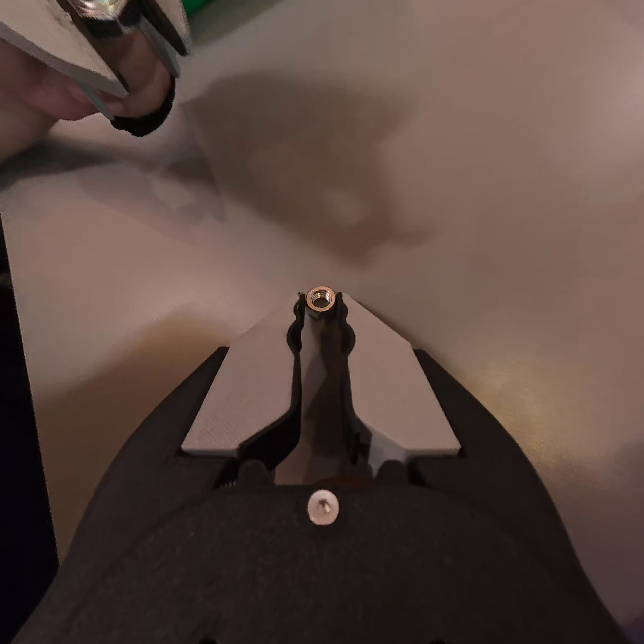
Input: what is distance of the spot at 177,497 to the camera
In millimetres, please. Digits only.
Output: 54
Input: what is distance of the small nut at pixel 320,300 to the camera
In millimetres, please. Digits only.
Output: 155
Input: what is distance of the spot at 36,599 to the camera
In millimetres, please. Digits only.
Output: 208
Input: what is distance of the spot at 85,358 to the camera
In millimetres, please. Digits only.
Output: 181
Input: what is distance of the spot at 75,570 to the camera
In millimetres, please. Digits only.
Output: 45
Input: what is distance of the spot at 454,108 to the camera
In millimetres, please. Digits only.
Output: 169
